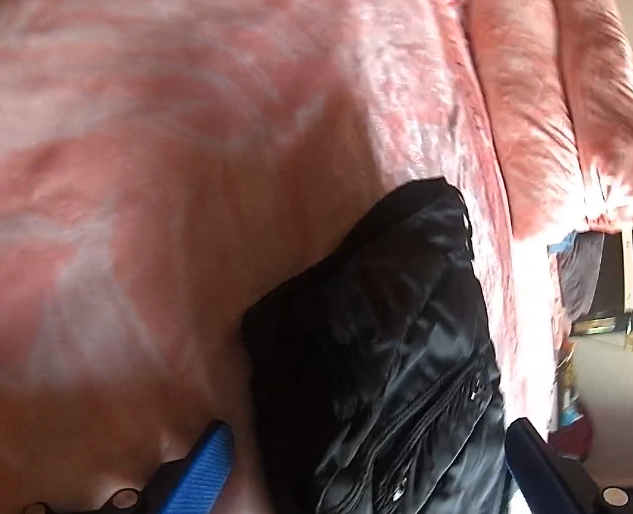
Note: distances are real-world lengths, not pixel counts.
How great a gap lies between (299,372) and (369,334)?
0.025 meters

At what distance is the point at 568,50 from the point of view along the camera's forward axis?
493mm

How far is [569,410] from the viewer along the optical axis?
1.633 m

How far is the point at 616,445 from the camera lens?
5.706ft

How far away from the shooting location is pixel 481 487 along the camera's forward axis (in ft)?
0.629

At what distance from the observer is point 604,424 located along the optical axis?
1.767m

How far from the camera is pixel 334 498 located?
0.098m

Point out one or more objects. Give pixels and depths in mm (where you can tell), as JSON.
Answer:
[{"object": "pants", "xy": [388, 380]}, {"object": "pink patterned bedspread", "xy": [102, 184], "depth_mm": 92}]

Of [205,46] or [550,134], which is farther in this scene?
[550,134]

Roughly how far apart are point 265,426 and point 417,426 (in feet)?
0.229

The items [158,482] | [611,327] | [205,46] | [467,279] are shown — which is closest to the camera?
[158,482]

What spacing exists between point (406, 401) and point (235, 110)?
5.52 inches

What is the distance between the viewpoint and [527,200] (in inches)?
22.43

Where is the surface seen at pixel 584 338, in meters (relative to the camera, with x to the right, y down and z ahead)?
(1.609, 0.436, 1.728)

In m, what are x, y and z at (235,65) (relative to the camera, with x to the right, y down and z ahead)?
(-0.036, -0.081, 0.137)

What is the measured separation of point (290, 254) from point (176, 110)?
0.242 feet

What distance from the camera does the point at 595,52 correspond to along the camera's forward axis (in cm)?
46.5

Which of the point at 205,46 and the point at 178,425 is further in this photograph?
the point at 205,46
